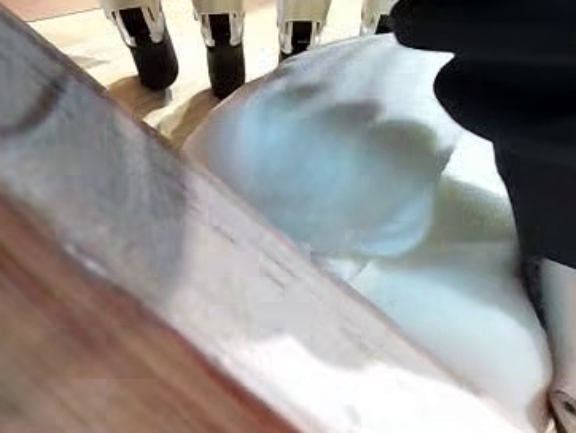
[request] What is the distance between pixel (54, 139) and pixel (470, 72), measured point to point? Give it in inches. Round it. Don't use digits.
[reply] two inches
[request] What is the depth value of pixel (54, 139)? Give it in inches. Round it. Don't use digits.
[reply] two inches
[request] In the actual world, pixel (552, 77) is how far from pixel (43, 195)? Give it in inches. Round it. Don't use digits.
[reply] two inches
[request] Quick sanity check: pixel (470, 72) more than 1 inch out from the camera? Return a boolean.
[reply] true
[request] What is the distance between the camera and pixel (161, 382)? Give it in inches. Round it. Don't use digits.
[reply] two inches
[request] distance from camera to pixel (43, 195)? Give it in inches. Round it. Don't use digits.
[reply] two inches
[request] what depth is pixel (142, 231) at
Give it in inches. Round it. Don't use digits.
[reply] two inches
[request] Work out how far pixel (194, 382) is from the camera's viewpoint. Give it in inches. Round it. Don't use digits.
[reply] two inches
